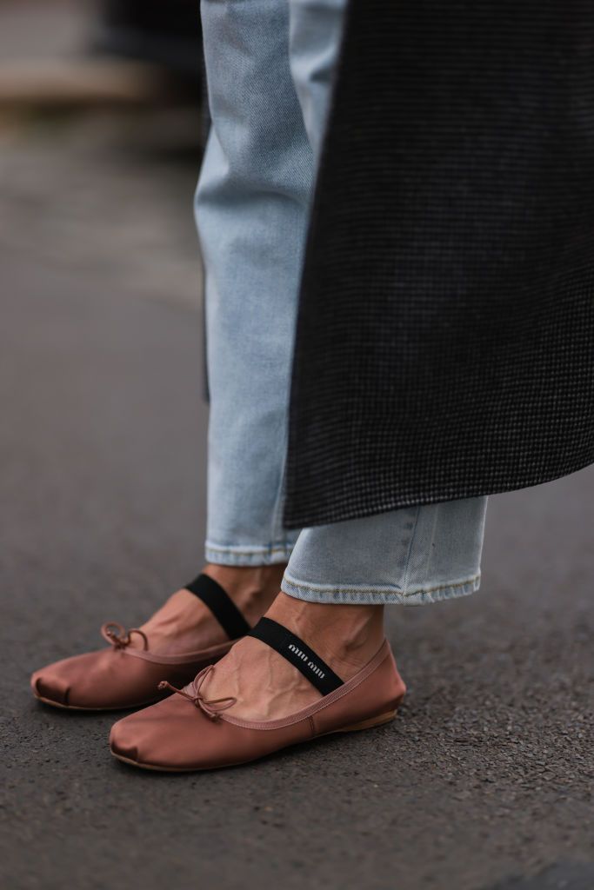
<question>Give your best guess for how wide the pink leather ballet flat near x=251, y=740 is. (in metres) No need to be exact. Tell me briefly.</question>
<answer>Looks like 0.1m.</answer>
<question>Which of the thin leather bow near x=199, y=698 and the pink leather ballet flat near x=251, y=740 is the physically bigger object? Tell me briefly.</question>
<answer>The pink leather ballet flat is the larger one.</answer>
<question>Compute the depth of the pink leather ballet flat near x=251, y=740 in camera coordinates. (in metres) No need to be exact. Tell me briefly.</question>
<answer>1.4m from the camera.</answer>
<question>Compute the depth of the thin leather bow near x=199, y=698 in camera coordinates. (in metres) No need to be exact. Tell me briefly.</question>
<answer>Approximately 1.4m.</answer>
